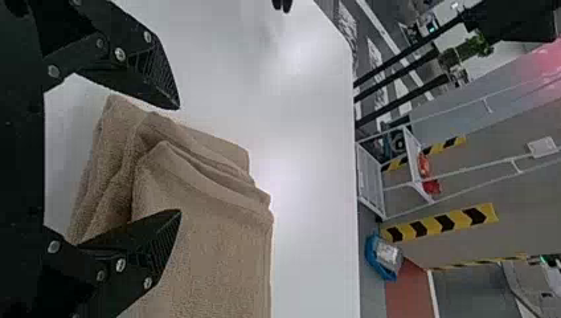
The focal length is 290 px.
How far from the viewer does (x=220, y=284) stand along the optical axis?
0.953 ft

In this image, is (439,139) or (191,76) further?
(439,139)

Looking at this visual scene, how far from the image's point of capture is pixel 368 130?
292.0cm

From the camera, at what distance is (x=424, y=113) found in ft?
8.49

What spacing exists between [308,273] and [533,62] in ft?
8.38

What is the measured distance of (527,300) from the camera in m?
5.34

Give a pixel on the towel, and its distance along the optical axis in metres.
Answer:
(211, 244), 0.298 metres

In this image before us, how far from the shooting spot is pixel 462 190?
6.594ft

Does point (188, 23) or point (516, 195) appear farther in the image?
point (516, 195)

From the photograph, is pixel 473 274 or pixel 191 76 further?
pixel 473 274

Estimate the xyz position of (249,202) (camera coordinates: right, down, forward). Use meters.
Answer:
(-0.042, 0.052, 0.340)

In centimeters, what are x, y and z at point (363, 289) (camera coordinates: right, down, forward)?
(51.3, 86.1, 187.1)

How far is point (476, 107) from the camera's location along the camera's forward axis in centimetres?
226.4

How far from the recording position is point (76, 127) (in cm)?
26.7

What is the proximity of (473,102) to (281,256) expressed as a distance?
2.45 m

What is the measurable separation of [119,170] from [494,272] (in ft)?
19.78

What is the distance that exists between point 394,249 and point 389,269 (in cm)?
14.4

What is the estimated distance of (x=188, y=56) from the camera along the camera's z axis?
0.40m
